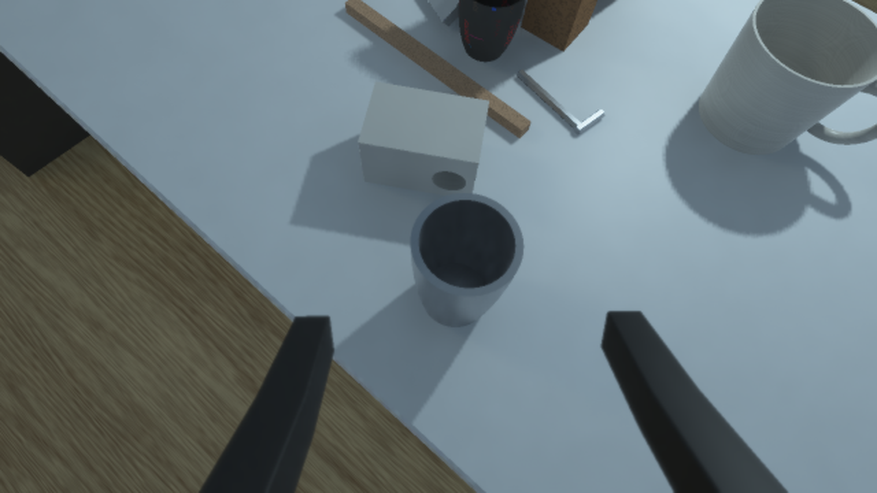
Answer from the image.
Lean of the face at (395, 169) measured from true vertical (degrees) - 0°
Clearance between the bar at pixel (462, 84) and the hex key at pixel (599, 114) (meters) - 0.029 m
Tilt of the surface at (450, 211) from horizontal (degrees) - 88°
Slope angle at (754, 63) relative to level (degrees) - 85°
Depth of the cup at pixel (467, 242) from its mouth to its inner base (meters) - 0.078 m
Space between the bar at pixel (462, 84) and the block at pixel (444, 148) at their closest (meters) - 0.025 m
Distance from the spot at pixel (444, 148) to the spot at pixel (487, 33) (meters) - 0.124 m
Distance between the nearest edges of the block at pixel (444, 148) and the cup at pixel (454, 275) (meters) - 0.047 m
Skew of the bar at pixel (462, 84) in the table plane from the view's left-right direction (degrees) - 42°
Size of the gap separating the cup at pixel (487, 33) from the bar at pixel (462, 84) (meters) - 0.022 m
